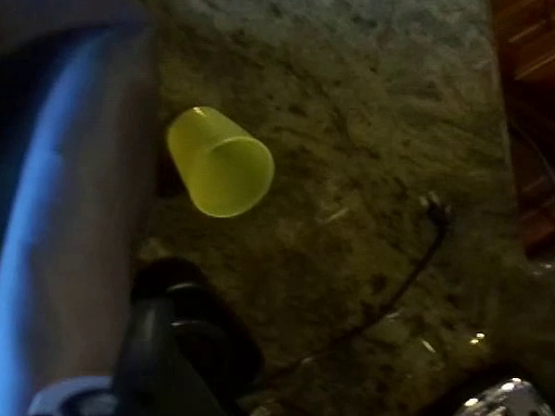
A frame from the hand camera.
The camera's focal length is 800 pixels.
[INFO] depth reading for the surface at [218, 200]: 67.4 cm.
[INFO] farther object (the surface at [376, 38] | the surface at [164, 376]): The surface at [376, 38].
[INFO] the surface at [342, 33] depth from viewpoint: 73.5 cm.
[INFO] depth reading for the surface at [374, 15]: 73.9 cm.
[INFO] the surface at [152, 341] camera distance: 13.8 cm.
